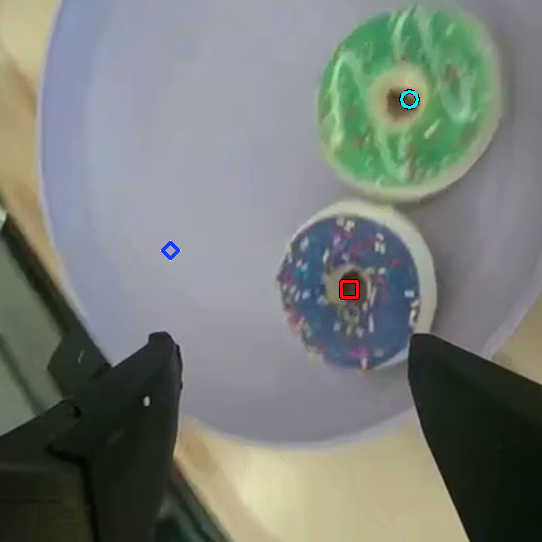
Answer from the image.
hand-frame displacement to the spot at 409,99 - 32 mm to the right; 51 mm up; 44 mm forward
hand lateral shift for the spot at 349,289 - 19 mm to the right
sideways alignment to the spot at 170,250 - 42 mm to the left
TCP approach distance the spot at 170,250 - 90 mm
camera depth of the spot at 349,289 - 147 mm
